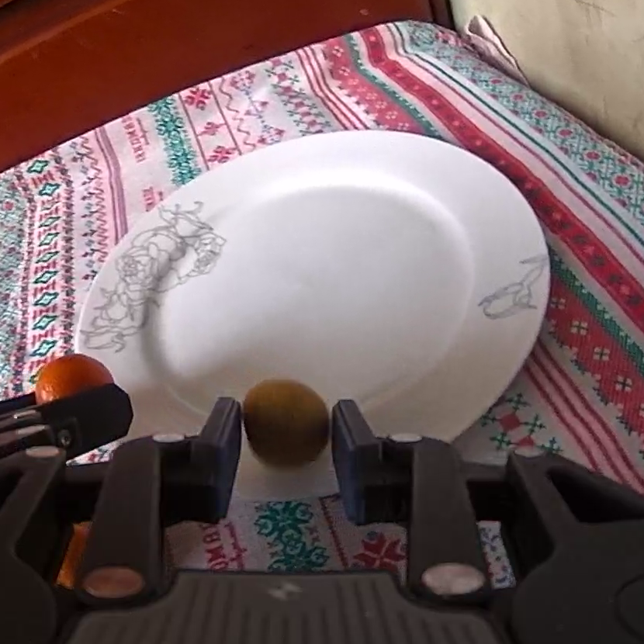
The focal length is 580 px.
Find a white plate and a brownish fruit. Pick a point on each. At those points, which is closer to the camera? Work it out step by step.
White plate: pixel (374, 268), depth ≈ 24.6 cm
Brownish fruit: pixel (283, 414), depth ≈ 13.9 cm
Depths: 13.9 < 24.6
Closer to the camera: brownish fruit
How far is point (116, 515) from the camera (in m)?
0.070
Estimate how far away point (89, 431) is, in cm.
15.5
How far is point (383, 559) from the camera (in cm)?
16.0
